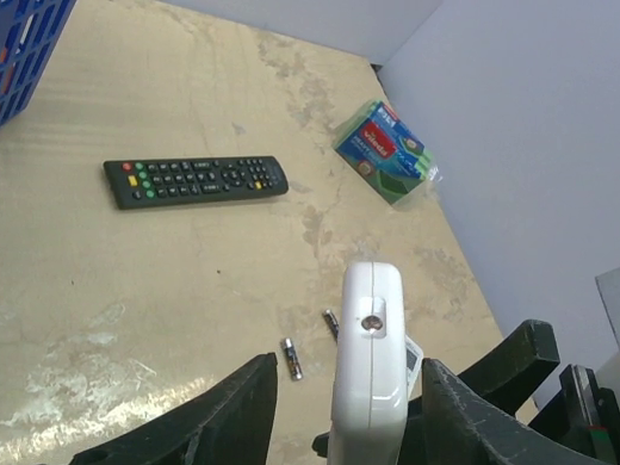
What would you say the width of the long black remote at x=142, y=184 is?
About 46 mm.
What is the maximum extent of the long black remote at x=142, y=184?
About 180 mm.
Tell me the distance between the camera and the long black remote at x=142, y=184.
About 421 mm.
